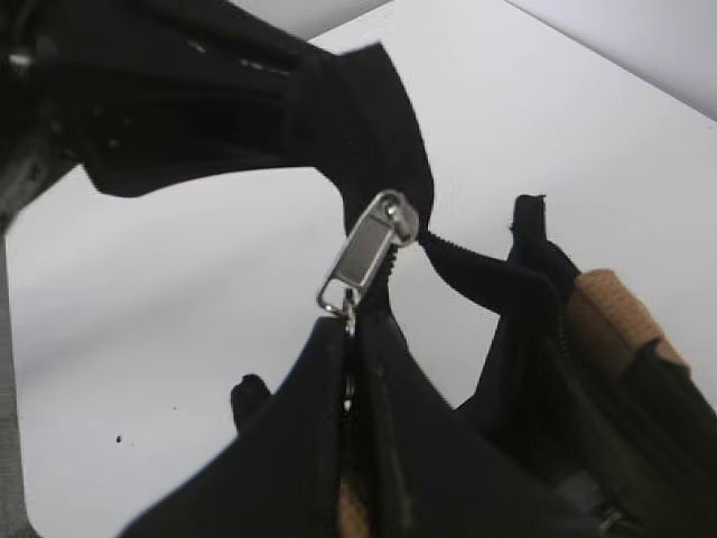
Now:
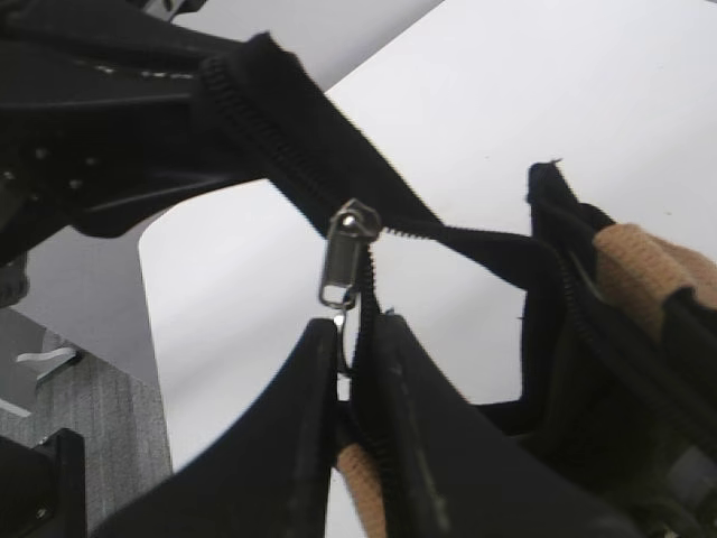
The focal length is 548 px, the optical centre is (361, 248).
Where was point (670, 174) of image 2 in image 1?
[582, 220]
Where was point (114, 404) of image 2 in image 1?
out of view
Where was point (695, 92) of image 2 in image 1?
[610, 150]
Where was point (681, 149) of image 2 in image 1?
[594, 200]
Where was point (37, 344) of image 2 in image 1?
out of view
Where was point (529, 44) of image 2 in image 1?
[467, 72]
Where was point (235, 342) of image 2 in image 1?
[123, 321]
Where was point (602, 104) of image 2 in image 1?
[528, 144]
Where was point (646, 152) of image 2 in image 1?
[563, 197]
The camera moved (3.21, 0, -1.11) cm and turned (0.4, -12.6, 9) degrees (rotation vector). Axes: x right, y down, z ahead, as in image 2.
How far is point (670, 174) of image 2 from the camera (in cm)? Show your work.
Match in image 1: (582, 220)
Lens distortion: small
Corrected for the turn = (582, 220) rotated by (-0.4, 12.6, -9) degrees = (730, 172)
Disparity in x = 730 - 670 = 60 px
Pixels from centre = 730 - 361 = 369 px
Depth = (focal length × move right - pixels from centre × move ahead) / disparity = (548 × 3.21 - 369 × (-1.11)) / 60 = (1759.08 - (-409.59)) / 60 = 2168.67 / 60 = 36.1 cm
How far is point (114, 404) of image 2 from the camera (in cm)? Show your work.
Match in image 1: out of view, so can't triangulate
Depth by eye ≈ 164.4 cm
